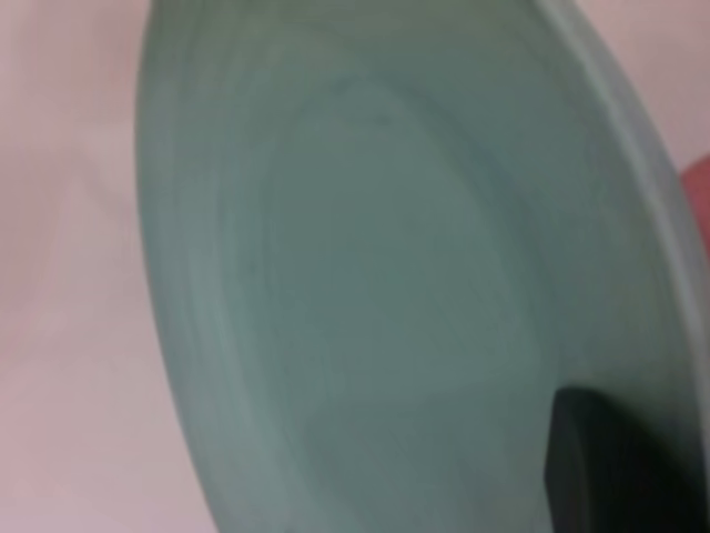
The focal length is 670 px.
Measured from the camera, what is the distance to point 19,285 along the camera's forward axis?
323 mm

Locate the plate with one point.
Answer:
(366, 289)

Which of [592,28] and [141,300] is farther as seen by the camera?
[592,28]

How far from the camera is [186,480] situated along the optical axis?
0.31 m

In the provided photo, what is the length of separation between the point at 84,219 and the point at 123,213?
1.9cm

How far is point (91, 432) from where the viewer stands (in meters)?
0.31

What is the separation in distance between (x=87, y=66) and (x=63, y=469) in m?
0.20

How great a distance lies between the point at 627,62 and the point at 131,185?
269mm

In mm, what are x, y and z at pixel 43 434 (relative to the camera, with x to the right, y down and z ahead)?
(-138, 74, 308)

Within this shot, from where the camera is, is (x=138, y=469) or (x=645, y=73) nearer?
(x=138, y=469)

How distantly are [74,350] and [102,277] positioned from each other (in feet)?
0.12

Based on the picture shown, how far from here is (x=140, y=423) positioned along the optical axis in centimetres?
31.1

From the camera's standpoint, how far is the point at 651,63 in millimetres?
368

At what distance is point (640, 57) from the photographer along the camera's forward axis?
369mm

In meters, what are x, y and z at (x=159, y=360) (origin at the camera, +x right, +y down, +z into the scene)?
(-0.089, 0.041, 0.318)

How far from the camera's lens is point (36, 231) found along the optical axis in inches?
12.99

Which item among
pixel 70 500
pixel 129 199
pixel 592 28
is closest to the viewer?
pixel 70 500

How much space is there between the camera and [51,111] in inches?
13.57
